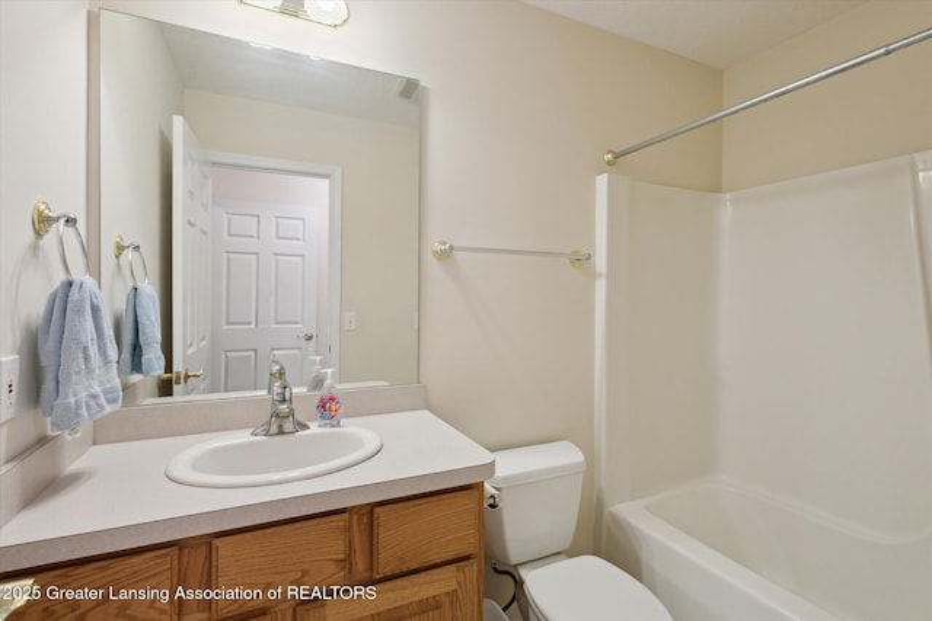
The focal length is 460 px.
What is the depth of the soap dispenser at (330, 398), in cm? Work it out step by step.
Endpoints: (326, 369), (329, 427)
Real size ≈ 16.9 cm
Apparent size = √((329 - 326)² + (427 - 369)²) = 58 px
Depth = focal length × real size / apparent size = 460 × 16.9 / 58 = 134.0 cm
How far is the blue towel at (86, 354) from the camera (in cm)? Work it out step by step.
Endpoints: (77, 277), (77, 431)
Real size ≈ 29.9 cm
Apparent size = 431 - 277 = 154 px
Depth = focal length × real size / apparent size = 460 × 29.9 / 154 = 89.3 cm
